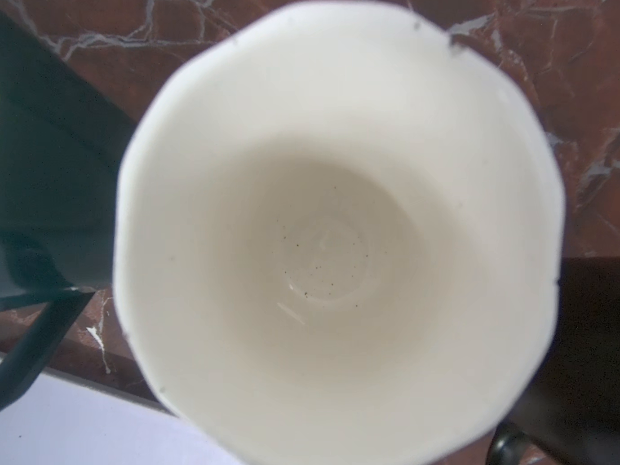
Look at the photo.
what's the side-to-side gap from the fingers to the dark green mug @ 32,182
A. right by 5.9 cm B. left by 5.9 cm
B. left by 5.9 cm
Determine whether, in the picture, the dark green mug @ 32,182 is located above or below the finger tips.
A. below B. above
B. above
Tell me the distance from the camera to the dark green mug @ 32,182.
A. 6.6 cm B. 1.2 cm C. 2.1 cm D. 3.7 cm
A. 6.6 cm
